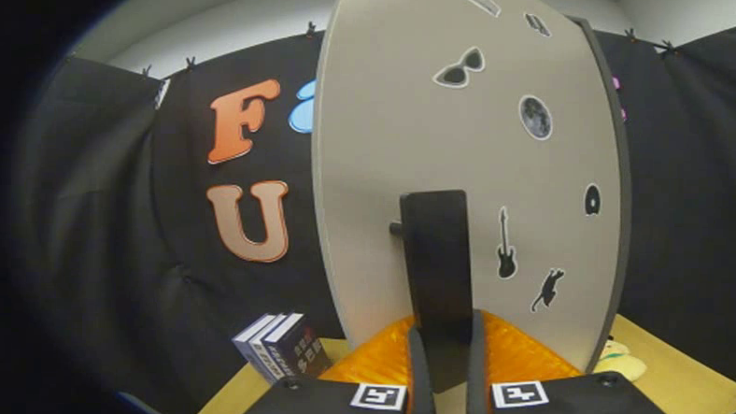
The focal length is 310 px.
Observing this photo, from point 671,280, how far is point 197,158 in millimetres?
1875

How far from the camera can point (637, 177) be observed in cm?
75.3

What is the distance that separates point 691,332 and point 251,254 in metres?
1.699

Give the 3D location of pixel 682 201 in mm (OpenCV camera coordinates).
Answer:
(1147, -35, 688)

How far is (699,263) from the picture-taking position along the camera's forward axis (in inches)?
24.27

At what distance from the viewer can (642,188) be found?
2.454 ft

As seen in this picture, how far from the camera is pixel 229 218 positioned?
96.6 cm

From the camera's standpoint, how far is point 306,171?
92.3 cm

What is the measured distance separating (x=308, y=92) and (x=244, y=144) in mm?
289

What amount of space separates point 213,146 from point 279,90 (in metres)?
0.325

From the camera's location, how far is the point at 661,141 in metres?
0.720

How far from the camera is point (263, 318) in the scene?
0.660 meters

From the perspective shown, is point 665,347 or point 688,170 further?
point 688,170

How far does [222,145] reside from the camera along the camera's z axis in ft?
3.247

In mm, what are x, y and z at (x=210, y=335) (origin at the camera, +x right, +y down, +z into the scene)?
(-652, 542, 975)

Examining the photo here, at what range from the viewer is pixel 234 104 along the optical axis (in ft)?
3.271

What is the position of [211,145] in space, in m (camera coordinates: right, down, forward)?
(-0.590, -0.250, 1.001)

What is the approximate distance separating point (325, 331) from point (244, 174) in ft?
2.069

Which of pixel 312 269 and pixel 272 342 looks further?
pixel 312 269

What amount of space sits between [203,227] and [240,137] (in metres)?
0.376

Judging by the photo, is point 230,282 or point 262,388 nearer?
point 262,388
